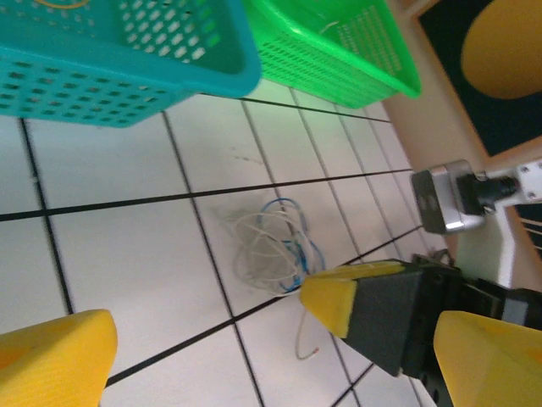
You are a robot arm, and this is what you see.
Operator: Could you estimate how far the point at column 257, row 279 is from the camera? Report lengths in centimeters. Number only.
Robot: 27.5
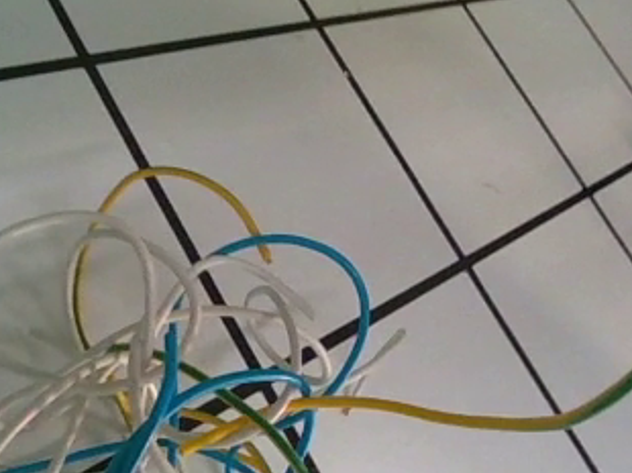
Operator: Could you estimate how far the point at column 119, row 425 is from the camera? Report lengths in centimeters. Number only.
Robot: 17.8
